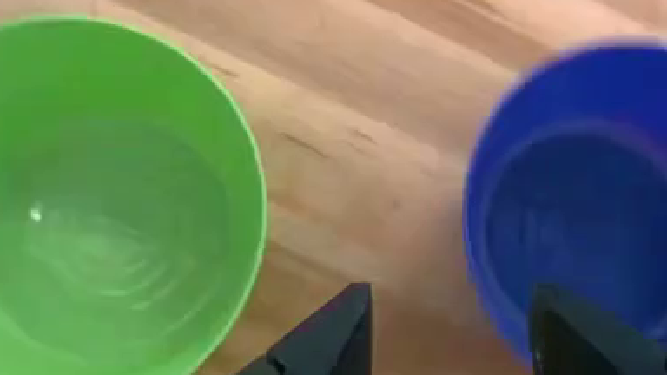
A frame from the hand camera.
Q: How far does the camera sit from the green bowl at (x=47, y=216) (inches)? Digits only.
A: 8.4
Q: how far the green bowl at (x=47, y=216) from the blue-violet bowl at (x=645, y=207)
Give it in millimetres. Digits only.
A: 223
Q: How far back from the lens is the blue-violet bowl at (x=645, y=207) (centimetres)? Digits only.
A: 20.7
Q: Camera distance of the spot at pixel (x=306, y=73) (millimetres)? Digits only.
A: 230
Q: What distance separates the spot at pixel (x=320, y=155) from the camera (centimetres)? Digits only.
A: 22.4
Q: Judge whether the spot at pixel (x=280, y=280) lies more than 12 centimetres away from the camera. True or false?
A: True.
